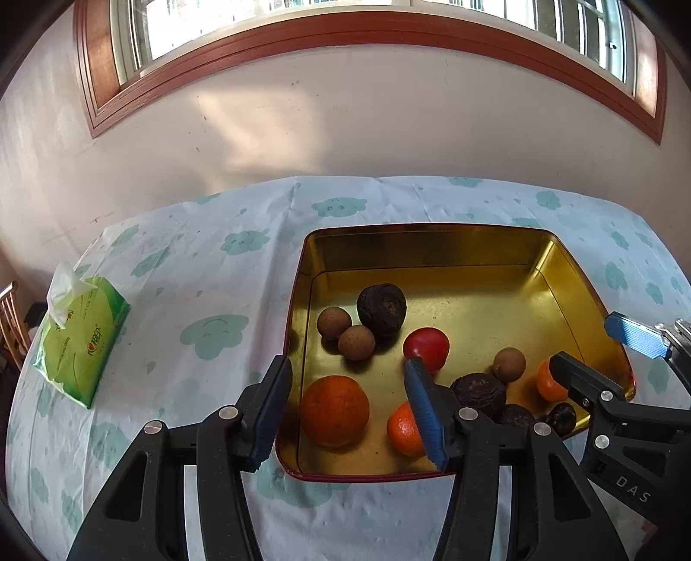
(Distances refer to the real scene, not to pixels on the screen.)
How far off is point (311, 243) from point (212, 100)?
0.433 metres

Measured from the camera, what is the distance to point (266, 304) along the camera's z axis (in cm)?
22.4

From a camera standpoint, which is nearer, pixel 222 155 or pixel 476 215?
pixel 476 215

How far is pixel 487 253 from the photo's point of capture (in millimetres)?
225

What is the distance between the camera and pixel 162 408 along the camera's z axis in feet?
0.522

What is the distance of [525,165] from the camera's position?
423 mm

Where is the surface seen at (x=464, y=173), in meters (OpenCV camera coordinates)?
(0.237, -0.241, 0.462)

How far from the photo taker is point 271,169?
0.486 meters

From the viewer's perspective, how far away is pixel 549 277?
0.210 meters

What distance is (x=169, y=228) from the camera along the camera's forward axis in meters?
0.335

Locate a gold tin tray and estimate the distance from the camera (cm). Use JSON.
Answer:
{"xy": [432, 246], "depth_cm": 22.2}

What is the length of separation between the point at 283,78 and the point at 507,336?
0.505m

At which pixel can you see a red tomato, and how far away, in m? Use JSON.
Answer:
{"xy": [428, 348], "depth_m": 0.161}

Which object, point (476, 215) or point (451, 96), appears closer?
point (476, 215)

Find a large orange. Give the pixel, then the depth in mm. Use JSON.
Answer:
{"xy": [335, 410], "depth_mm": 128}

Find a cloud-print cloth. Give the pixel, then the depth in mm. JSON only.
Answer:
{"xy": [207, 276], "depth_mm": 255}

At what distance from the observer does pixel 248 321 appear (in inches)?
8.37

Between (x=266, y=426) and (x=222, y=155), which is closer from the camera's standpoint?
(x=266, y=426)

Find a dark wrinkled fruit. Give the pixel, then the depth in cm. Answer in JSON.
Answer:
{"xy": [382, 309], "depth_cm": 18.2}

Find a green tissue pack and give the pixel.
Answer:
(80, 332)

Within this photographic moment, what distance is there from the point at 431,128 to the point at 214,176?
0.457m

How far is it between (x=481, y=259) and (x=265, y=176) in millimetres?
453

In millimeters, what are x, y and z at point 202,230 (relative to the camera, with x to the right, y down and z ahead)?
(-197, -84, 317)
